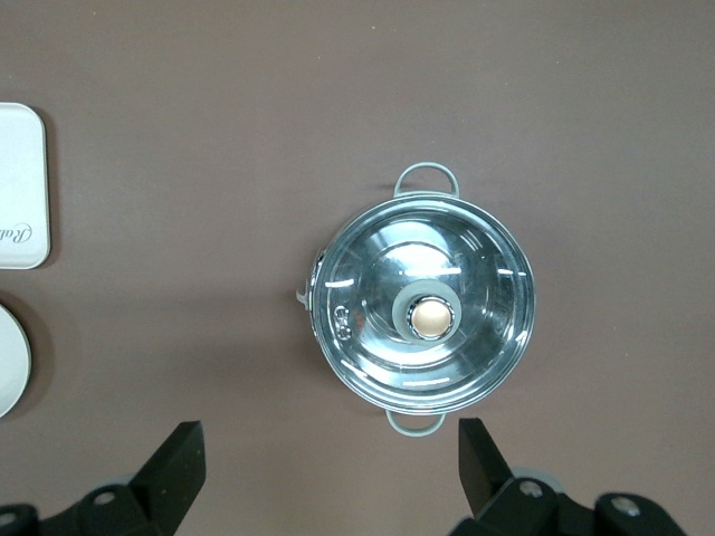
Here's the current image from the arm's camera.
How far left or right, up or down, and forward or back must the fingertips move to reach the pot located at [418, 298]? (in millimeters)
right by 69; up by 2; forward by 258
